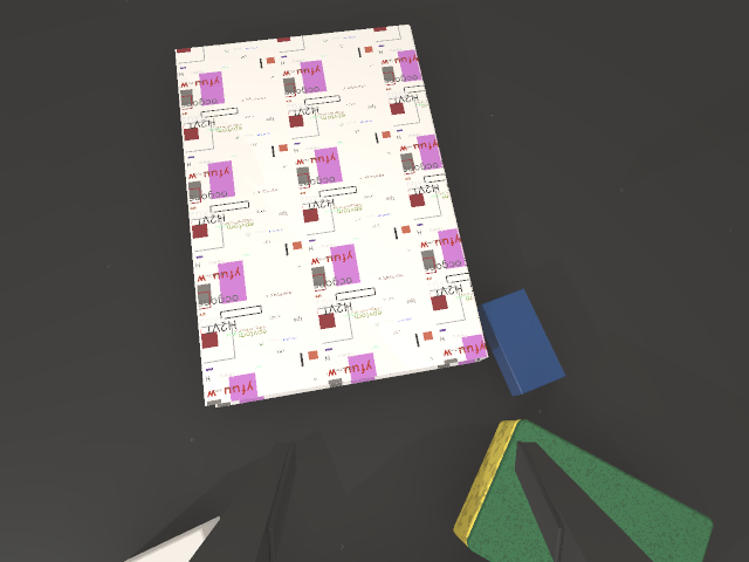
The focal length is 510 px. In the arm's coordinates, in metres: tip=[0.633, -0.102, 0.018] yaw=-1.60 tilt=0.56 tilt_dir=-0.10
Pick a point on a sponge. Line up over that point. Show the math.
Sponge: pixel (624, 498)
Going straight down, the gripper lands at: (383, 445)
Offset right in the picture ~ 0.099 m
Offset up in the picture ~ -0.020 m
Picture right, in the arm's axes = (cos(yaw), sin(yaw)) = (cos(-1.60), sin(-1.60)) = (-0.029, -1.000)
Picture up, in the arm's axes = (-sin(yaw), cos(yaw)) = (1.000, -0.029)
Move = offset right * picture right + offset up * picture up = 0.099 * (-0.029, -1.000) + (-0.020) * (1.000, -0.029) = (-0.023, -0.098) m
Goal = tip + move = (0.633, -0.102) + (-0.023, -0.098) = (0.610, -0.200) m
Distance to move = sqrt((-0.023)**2 + (-0.098)**2) = 0.101 m
Lined up before moving (within 0.02 m)? 0.101 >= 0.02, so no
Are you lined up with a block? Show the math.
Block: pixel (519, 343)
Going straight down, the gripper lands at: (383, 445)
Offset right in the picture ~ 0.066 m
Offset up in the picture ~ 0.048 m
Picture right, in the arm's axes = (cos(yaw), sin(yaw)) = (cos(-1.60), sin(-1.60)) = (-0.029, -1.000)
Picture up, in the arm's axes = (-sin(yaw), cos(yaw)) = (1.000, -0.029)
Move = offset right * picture right + offset up * picture up = 0.066 * (-0.029, -1.000) + 0.048 * (1.000, -0.029) = (0.046, -0.067) m
Goal = tip + move = (0.633, -0.102) + (0.046, -0.067) = (0.679, -0.169) m
Distance to move = sqrt(0.046**2 + (-0.067)**2) = 0.081 m
Lined up (within 0.02 m)? 0.081 >= 0.02, so no
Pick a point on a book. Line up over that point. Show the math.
Book: pixel (320, 217)
Going straight down, the gripper lands at: (383, 445)
Offset right in the picture ~ -0.033 m
Offset up in the picture ~ 0.111 m
Picture right, in the arm's axes = (cos(yaw), sin(yaw)) = (cos(-1.60), sin(-1.60)) = (-0.029, -1.000)
Picture up, in the arm's axes = (-sin(yaw), cos(yaw)) = (1.000, -0.029)
Move = offset right * picture right + offset up * picture up = -0.033 * (-0.029, -1.000) + 0.111 * (1.000, -0.029) = (0.112, 0.030) m
Goal = tip + move = (0.633, -0.102) + (0.112, 0.030) = (0.745, -0.072) m
Distance to move = sqrt(0.112**2 + 0.030**2) = 0.116 m
Lined up before moving (within 0.02 m)? 0.116 >= 0.02, so no
